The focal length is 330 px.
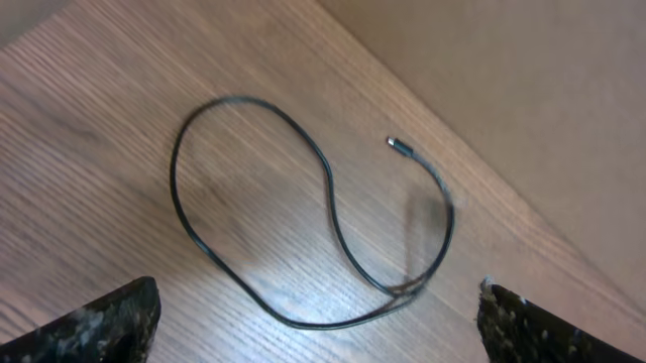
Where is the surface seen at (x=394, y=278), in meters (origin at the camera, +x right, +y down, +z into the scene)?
(0.071, 0.097, 0.330)

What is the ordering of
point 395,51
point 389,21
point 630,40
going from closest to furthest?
1. point 630,40
2. point 389,21
3. point 395,51

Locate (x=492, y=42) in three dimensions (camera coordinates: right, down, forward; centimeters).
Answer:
(14.5, -12.1, 28.1)

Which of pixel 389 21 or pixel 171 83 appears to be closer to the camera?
pixel 171 83

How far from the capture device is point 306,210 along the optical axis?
12.45 inches

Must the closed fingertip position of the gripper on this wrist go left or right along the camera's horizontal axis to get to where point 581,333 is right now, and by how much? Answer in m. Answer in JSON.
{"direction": "right", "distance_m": 0.053}

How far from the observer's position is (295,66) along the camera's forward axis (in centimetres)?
34.0

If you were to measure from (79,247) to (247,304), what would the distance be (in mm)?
141

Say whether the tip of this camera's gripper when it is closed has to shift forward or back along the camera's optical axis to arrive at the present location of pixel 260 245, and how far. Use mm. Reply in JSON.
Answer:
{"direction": "forward", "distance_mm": 203}

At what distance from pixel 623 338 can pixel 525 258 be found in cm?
17.6

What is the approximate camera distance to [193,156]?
294 millimetres

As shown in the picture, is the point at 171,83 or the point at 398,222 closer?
the point at 171,83

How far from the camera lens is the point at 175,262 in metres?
0.274

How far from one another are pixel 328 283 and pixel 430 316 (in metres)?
0.116

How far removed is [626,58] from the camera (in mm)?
231

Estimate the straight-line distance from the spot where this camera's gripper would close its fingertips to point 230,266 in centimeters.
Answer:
21.2

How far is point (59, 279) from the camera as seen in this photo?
0.248m

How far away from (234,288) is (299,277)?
58 mm

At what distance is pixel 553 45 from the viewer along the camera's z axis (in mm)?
252

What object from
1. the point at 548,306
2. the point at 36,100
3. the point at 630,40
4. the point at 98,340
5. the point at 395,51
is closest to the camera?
the point at 98,340

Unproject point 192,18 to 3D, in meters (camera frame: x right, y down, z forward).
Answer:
(-0.128, -0.160, 0.317)

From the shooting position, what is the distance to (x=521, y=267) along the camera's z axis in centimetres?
38.2

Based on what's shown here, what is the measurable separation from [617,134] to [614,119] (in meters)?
0.016

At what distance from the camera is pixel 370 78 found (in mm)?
365

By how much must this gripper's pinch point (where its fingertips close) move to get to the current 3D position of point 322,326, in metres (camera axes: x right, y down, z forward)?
(-0.001, 0.098, 0.205)

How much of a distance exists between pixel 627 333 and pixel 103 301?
576 mm

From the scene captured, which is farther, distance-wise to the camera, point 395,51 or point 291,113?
point 395,51
